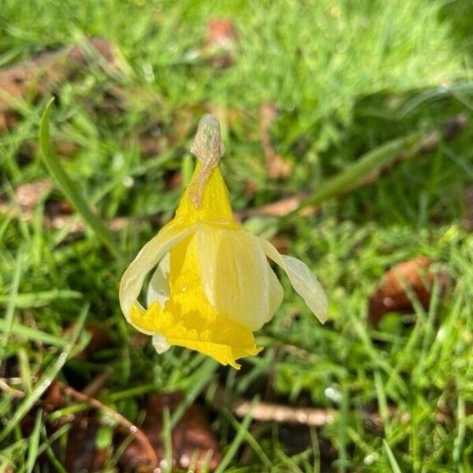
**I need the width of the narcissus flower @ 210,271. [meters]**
Around 0.052 m

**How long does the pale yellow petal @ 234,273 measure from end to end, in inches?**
Around 1.3 in

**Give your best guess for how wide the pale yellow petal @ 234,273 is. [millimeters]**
Around 19 mm

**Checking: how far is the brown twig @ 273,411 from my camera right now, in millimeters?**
Around 383 mm

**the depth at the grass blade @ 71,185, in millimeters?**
Around 338 mm

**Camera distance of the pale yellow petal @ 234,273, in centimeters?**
Around 29.6 cm

